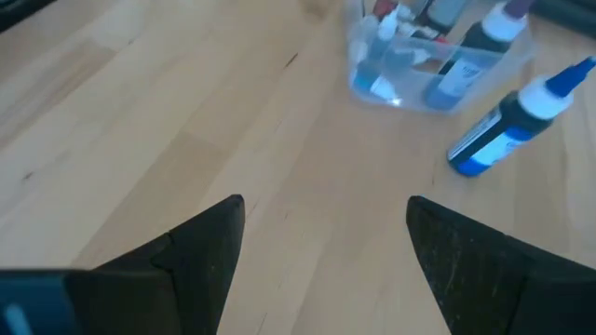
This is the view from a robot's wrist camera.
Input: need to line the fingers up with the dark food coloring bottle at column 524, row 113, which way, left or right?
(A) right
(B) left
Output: (A)
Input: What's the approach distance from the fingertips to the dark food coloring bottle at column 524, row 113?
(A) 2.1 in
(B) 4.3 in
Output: (B)
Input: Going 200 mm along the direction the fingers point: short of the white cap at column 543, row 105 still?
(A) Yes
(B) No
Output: (B)
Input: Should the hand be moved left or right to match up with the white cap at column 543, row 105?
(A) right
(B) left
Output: (A)
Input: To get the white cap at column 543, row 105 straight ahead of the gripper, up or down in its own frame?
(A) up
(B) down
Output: (A)
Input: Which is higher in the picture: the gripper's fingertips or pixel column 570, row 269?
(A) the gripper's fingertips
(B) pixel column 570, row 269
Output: (A)
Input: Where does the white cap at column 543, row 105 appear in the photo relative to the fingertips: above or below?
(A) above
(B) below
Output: (A)
